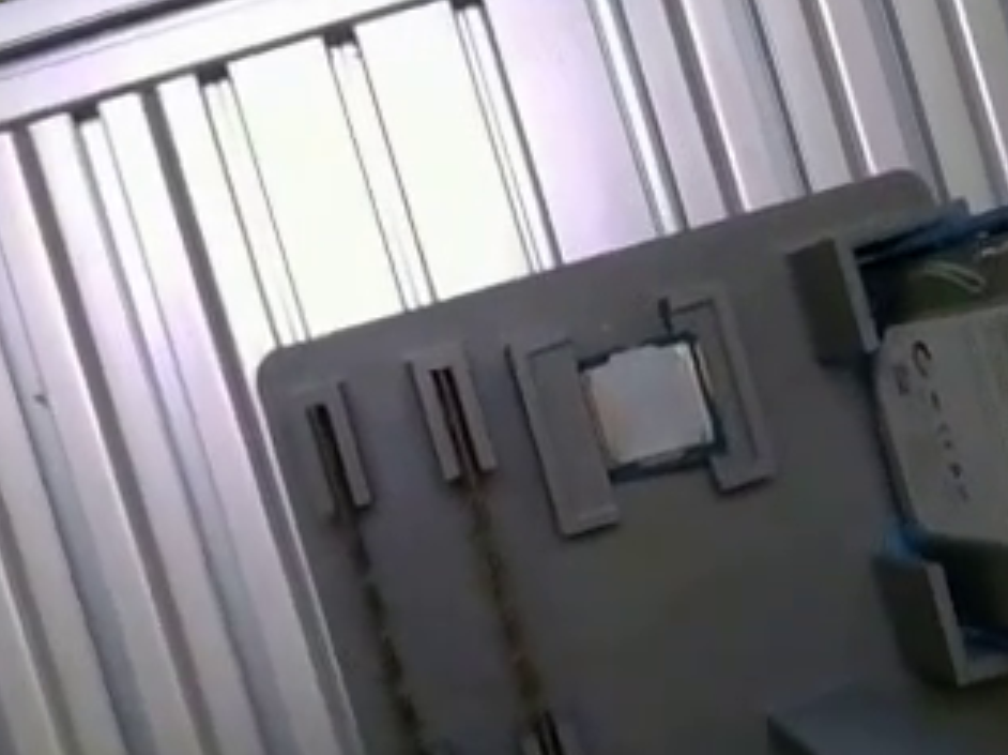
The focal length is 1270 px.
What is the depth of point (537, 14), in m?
0.376
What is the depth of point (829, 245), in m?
0.339
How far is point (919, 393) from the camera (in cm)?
33.5
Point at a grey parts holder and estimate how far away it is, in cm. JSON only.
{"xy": [595, 515], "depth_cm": 36.4}
